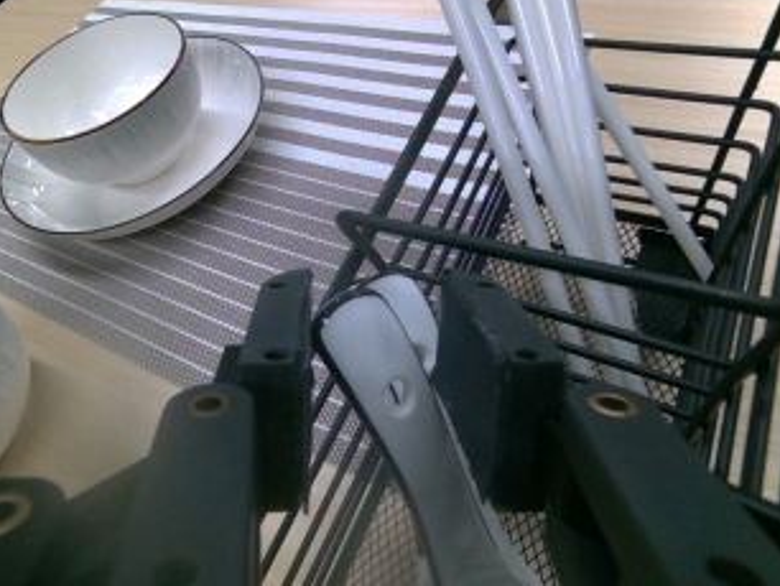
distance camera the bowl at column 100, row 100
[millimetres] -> 349mm
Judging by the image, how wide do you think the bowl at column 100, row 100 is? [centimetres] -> 11.7cm
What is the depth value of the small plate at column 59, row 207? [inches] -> 13.9in
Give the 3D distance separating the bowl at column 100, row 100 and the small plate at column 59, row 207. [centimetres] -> 7.3cm
